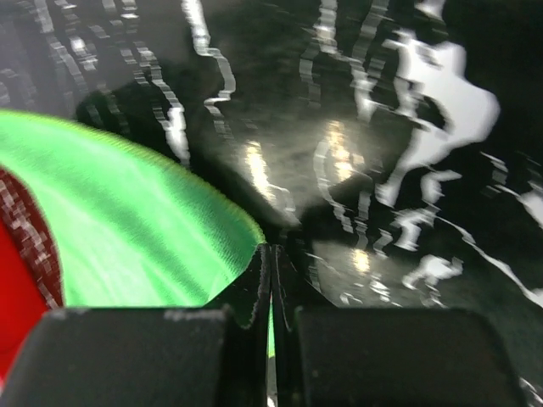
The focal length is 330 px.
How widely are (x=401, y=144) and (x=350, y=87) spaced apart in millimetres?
27

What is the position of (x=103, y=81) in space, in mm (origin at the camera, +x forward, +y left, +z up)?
(191, 99, 73)

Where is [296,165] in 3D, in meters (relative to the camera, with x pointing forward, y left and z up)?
(0.143, -0.009, 0.018)

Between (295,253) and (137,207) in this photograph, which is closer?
(295,253)

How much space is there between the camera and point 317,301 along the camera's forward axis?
0.083m

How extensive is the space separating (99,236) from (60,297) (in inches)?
8.68

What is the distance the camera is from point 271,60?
0.130m

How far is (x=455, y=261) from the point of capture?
0.400 feet

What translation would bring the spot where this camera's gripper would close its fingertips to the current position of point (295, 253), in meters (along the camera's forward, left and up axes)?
(0.015, -0.012, -0.004)

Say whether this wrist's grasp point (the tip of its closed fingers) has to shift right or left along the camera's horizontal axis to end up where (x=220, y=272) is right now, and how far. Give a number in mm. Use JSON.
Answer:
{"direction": "left", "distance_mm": 31}

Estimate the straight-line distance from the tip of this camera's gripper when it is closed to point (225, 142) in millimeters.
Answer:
56

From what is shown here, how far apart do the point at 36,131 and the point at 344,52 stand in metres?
0.183

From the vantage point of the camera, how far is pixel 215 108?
15.4 cm

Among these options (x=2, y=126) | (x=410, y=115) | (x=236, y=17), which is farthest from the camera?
(x=2, y=126)

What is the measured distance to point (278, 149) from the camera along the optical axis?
14.5cm

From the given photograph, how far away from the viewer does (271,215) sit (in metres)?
0.162

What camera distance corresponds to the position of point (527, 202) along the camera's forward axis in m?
0.102

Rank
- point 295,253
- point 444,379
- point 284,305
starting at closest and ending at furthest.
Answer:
point 444,379
point 284,305
point 295,253

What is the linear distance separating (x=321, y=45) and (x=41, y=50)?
199 millimetres

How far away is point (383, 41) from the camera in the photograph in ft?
0.349

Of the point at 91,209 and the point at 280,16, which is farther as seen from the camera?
the point at 91,209

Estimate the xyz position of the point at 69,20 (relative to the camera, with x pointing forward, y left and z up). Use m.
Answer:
(0.186, 0.116, 0.106)

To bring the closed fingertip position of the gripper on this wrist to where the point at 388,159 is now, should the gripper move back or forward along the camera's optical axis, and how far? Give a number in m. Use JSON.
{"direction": "back", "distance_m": 0.029}

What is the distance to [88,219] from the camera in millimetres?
230

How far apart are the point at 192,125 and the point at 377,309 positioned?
151 mm

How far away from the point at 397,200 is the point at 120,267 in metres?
0.213

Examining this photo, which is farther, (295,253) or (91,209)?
(91,209)
